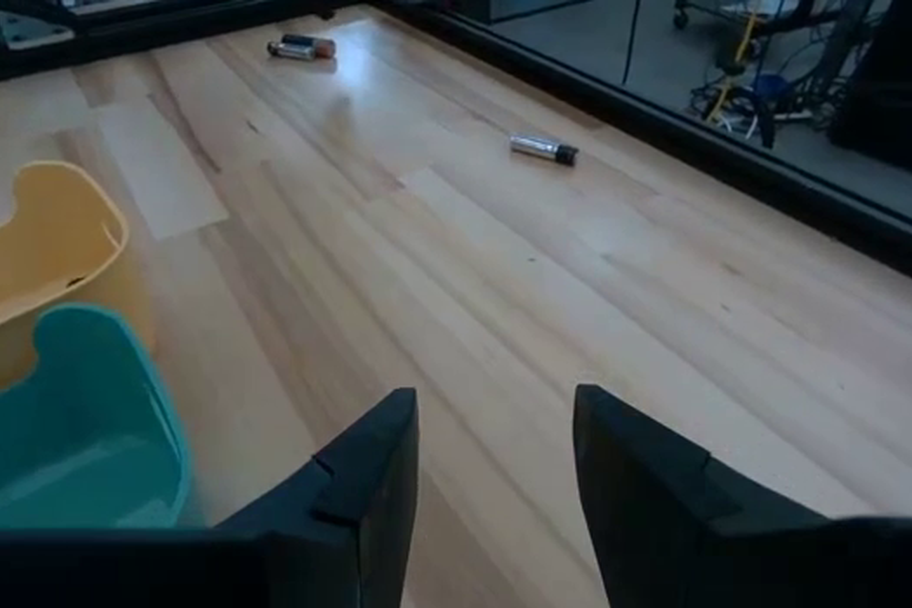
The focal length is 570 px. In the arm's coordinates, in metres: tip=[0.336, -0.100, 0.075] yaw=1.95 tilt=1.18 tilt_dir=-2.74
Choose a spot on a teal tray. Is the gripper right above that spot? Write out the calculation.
Teal tray: pixel (58, 454)
Spot straight below the gripper: (480, 594)
Error right in the image: about -0.145 m
Error up in the image: about 0.043 m
Image right, in the arm's axes = (cos(yaw), sin(yaw)) = (cos(1.95), sin(1.95)) = (-0.370, 0.929)
Image up, in the arm's axes = (-sin(yaw), cos(yaw)) = (-0.929, -0.370)
Move = error right * image right + error up * image up = -0.145 * (-0.370, 0.929) + 0.043 * (-0.929, -0.370) = (0.014, -0.151) m
New position = tip + move = (0.336, -0.100) + (0.014, -0.151) = (0.350, -0.251) m
Length of the move = sqrt(0.014^2 + (-0.151)^2) = 0.152 m
Lined up (within 0.02 m)? 0.152 >= 0.02, so no
